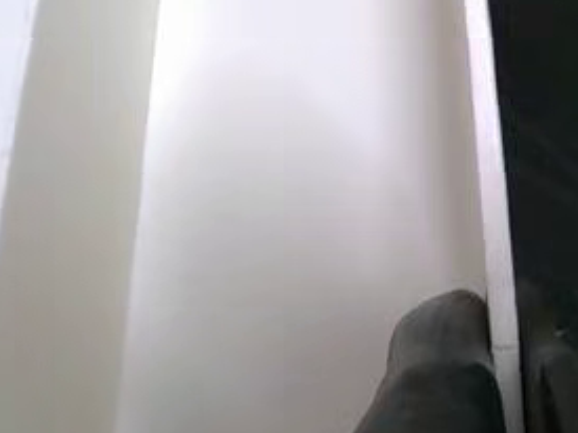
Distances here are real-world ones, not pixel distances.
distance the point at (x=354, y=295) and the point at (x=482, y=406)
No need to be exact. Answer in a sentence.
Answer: The vector from the point at (x=354, y=295) to the point at (x=482, y=406) has a length of 7 centimetres.
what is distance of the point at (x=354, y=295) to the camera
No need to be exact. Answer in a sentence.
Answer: Along the camera's viewing axis, the point at (x=354, y=295) is 14 centimetres out.
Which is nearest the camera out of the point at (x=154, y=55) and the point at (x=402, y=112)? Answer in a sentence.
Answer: Depth-wise, of the point at (x=154, y=55) and the point at (x=402, y=112), the nearer is the point at (x=402, y=112).
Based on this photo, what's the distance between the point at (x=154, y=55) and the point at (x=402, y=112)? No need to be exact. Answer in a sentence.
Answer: A string stretched from the point at (x=154, y=55) to the point at (x=402, y=112) would measure 6 centimetres.
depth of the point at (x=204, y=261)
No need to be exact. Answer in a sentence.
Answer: The camera is separated from the point at (x=204, y=261) by 16 centimetres.
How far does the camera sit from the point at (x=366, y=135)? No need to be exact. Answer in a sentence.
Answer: The point at (x=366, y=135) appears at a camera distance of 16 centimetres.
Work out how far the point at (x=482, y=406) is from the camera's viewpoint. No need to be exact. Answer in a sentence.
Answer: Judging by eye, the point at (x=482, y=406) is 7 centimetres from the camera.
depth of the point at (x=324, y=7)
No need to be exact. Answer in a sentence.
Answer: The distance between the lens and the point at (x=324, y=7) is 18 centimetres.
